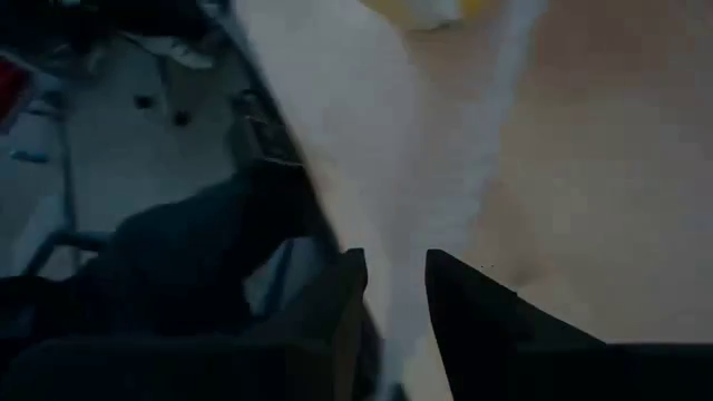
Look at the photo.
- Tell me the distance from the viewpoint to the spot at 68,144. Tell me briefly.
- The depth of the spot at 68,144 is 240.4cm.
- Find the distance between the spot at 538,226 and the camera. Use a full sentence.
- The image puts the spot at 538,226 at a depth of 19.8cm.
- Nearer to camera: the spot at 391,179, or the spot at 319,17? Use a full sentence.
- In this photo, of the spot at 391,179 and the spot at 319,17, the one closer to the camera is the spot at 391,179.
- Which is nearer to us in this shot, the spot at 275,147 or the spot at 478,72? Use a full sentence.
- From the camera's viewpoint, the closer of the spot at 275,147 and the spot at 478,72 is the spot at 478,72.
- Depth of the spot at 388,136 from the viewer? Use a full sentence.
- From the look of it, the spot at 388,136 is 26.0cm from the camera.
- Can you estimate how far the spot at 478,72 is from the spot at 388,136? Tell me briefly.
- Straight-line distance, the spot at 388,136 to the spot at 478,72: 7.2cm.
